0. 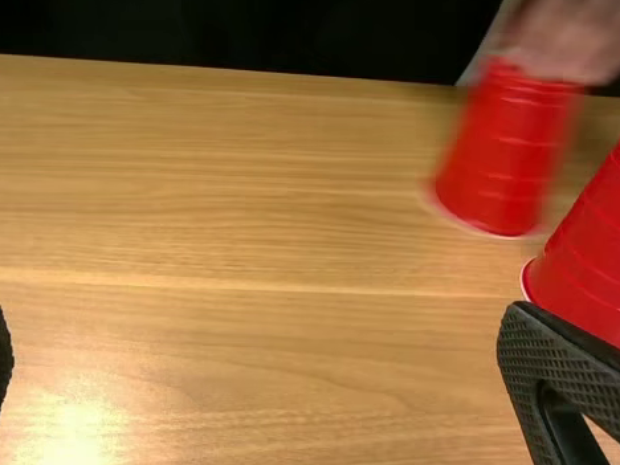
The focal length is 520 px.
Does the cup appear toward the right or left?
Right.

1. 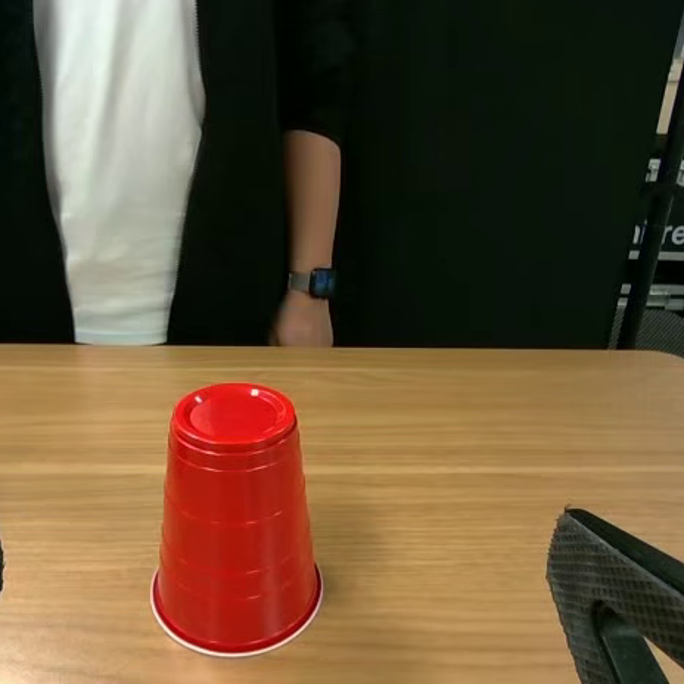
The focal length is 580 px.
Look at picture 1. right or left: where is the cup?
Left.

